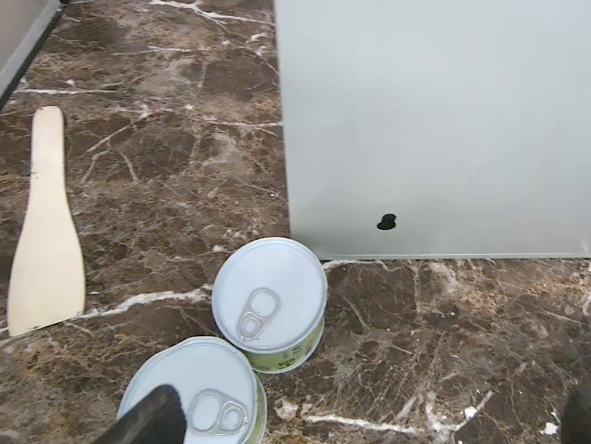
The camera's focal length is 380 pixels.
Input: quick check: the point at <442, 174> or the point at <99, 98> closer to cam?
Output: The point at <442, 174>.
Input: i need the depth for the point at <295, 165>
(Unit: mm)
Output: 228 millimeters.
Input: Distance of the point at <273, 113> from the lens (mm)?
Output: 422 millimeters.
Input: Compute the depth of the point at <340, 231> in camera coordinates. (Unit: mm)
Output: 296 millimeters.
